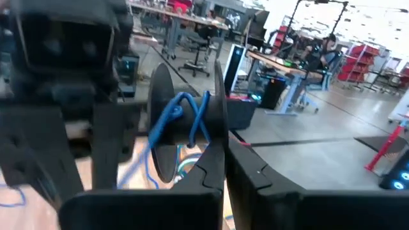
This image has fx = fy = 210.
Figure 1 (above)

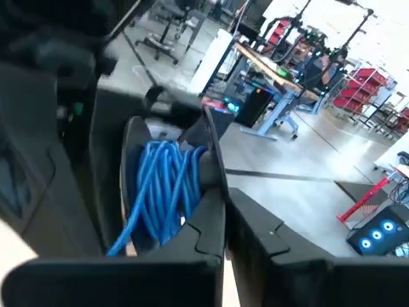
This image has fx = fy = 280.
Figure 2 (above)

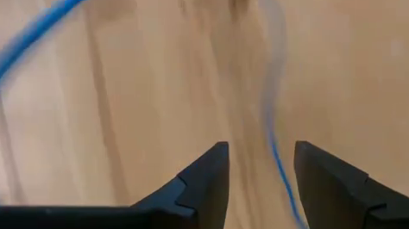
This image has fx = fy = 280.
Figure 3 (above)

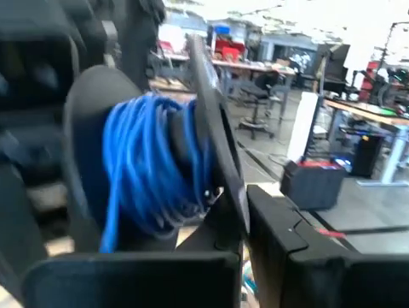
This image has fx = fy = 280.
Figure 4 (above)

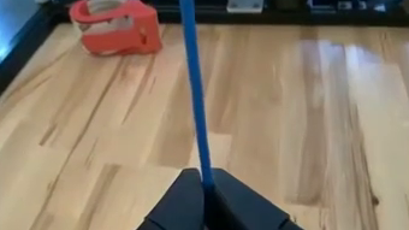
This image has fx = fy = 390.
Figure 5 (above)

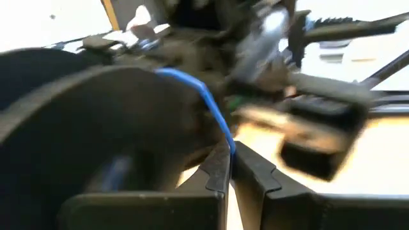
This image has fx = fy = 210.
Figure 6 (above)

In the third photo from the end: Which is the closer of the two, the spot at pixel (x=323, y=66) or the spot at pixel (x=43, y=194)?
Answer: The spot at pixel (x=43, y=194)
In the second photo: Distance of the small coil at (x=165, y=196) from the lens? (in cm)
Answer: 10.7 cm
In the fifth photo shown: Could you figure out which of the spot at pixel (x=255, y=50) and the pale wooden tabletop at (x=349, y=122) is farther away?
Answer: The spot at pixel (x=255, y=50)
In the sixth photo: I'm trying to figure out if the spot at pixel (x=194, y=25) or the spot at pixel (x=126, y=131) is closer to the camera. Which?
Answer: The spot at pixel (x=126, y=131)
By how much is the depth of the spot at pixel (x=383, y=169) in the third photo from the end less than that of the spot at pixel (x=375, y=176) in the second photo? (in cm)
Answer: 141.4 cm
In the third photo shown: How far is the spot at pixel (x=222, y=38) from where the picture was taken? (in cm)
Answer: 18.9 cm
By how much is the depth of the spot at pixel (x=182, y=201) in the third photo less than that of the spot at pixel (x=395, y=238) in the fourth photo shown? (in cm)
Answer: 188.7 cm
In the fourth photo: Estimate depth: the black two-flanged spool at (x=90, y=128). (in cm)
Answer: 10.1 cm
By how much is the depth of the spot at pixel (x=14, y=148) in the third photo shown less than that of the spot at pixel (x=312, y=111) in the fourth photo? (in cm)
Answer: 193.2 cm
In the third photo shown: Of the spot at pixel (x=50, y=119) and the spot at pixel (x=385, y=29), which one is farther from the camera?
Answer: The spot at pixel (x=50, y=119)
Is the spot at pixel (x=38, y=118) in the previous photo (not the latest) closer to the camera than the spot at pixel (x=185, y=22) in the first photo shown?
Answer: Yes
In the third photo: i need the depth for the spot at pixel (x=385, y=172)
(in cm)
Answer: 15.3 cm
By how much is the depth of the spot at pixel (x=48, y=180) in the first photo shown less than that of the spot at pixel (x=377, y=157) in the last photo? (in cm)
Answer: 30.6 cm
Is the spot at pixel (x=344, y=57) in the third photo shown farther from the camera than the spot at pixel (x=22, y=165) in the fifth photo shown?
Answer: No
